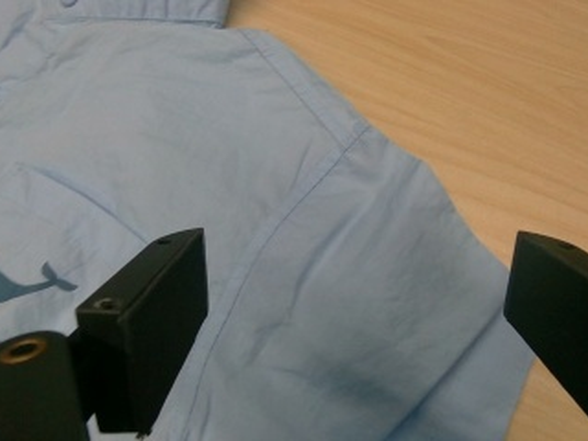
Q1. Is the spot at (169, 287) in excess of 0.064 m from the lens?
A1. yes

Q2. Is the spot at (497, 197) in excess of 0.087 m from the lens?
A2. yes

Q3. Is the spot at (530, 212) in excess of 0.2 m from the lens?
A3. no

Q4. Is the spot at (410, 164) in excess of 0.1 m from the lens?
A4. yes

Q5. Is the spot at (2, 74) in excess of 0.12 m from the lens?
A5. yes

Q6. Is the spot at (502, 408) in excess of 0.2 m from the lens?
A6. no

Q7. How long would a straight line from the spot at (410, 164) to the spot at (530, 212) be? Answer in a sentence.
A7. The actual distance between the spot at (410, 164) and the spot at (530, 212) is close to 0.055 m.

